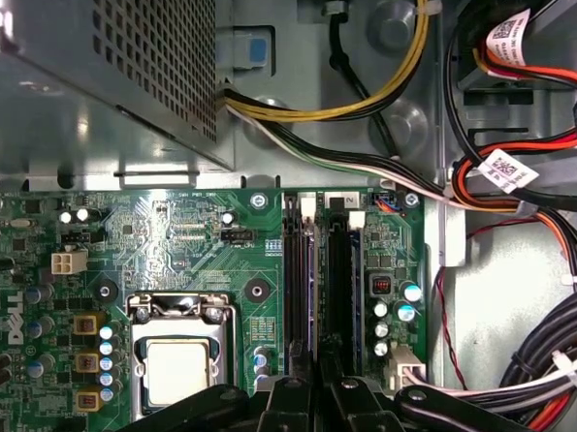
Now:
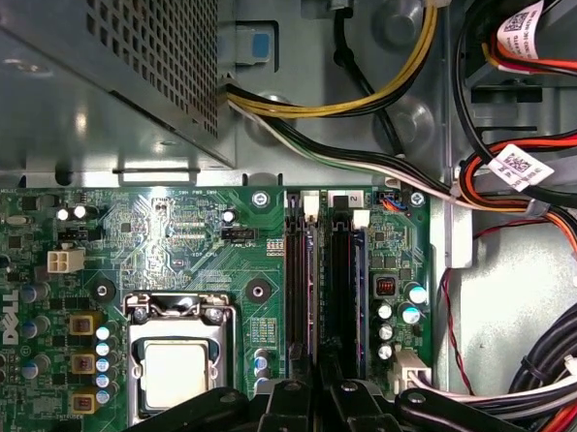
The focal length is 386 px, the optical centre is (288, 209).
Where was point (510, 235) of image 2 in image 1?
[503, 234]
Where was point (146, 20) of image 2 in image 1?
[148, 35]
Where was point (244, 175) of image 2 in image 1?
[243, 178]
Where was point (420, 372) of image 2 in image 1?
[415, 368]
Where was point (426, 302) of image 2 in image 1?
[420, 300]
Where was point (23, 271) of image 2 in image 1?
[28, 273]
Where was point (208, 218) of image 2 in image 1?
[207, 220]
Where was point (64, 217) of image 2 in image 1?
[67, 220]
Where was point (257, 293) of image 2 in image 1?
[256, 292]
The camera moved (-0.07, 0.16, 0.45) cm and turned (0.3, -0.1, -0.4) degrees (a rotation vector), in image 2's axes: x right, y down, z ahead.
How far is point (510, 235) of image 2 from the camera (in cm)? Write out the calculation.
Same point in image 1: (503, 234)
Lens distortion: small
Without the rotation = (503, 234) rotated by (-0.3, 0.1, 0.4) degrees = (504, 238)
Disparity in x = 504 - 510 = -6 px, too small to triangulate
Depth: about 19.1 cm
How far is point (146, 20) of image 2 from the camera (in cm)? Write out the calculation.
Same point in image 1: (148, 35)
Lens distortion: small
Without the rotation = (148, 35) rotated by (-0.3, 0.1, 0.4) degrees = (150, 37)
Disparity in y = 37 - 20 = 17 px
Pixels from centre = 37 - 209 = -172 px
Depth = (focal length * move down - pixels from centre * move ahead) / disparity = (386 * 0.16 - (-172) * 0.45) / 17 = (61.76 - (-77.4)) / 17 = 139.16 / 17 = 8.2 cm
